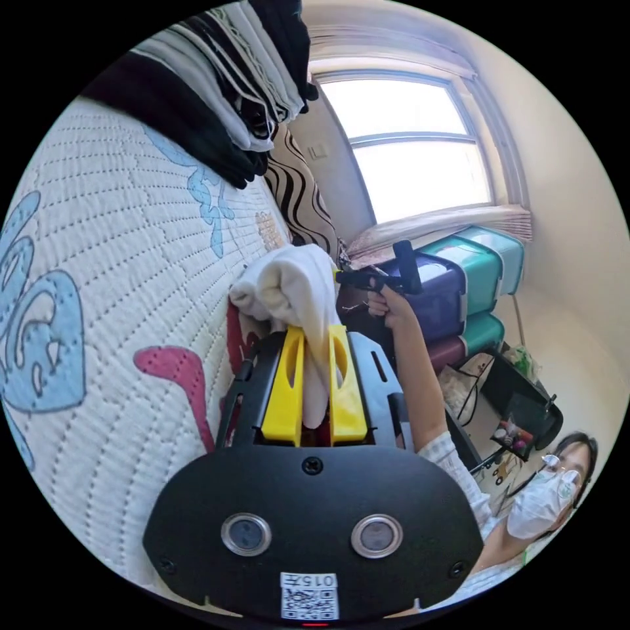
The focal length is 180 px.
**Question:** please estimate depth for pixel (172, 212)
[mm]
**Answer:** ~65 millimeters.

